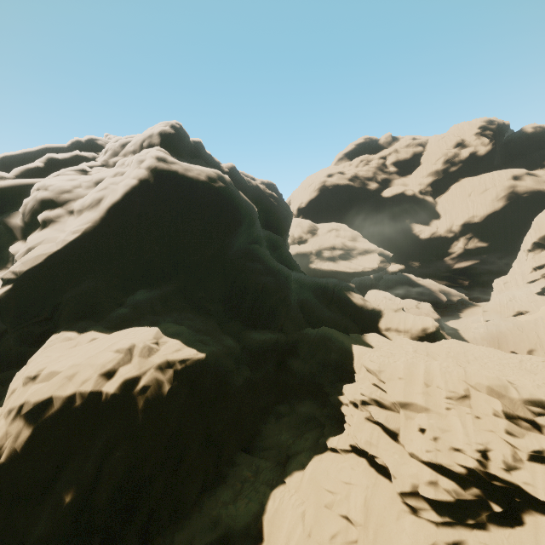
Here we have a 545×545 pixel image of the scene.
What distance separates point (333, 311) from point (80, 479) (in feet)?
95.4

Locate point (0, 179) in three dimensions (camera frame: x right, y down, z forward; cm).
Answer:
(-2821, -967, 2825)

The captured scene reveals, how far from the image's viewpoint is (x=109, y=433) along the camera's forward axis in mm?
11141

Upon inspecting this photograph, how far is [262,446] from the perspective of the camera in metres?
15.2

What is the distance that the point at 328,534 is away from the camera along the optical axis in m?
9.97

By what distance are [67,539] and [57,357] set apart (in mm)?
7589

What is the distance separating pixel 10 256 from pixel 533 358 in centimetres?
4335

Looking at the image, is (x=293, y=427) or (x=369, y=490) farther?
(x=293, y=427)

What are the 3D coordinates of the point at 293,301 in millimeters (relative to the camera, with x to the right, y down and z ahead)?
(2233, 3145, 29172)

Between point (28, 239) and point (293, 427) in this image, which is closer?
point (293, 427)

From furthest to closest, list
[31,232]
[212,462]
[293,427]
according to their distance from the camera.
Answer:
[31,232]
[293,427]
[212,462]

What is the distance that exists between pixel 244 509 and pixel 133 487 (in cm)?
451

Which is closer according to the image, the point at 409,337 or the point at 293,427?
the point at 293,427

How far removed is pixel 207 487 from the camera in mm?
12875

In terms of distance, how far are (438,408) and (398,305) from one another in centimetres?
2678

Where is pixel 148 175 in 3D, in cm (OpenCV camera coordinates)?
(-1162, -906, 2555)

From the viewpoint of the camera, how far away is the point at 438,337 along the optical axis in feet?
106

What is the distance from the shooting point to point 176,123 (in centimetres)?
4034

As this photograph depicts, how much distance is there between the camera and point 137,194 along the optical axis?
2412 centimetres

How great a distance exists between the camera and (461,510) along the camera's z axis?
32.1ft

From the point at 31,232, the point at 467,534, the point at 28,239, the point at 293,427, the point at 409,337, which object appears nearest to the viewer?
the point at 467,534

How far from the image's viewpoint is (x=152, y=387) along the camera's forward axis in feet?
40.7

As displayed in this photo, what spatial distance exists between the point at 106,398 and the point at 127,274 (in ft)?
41.4
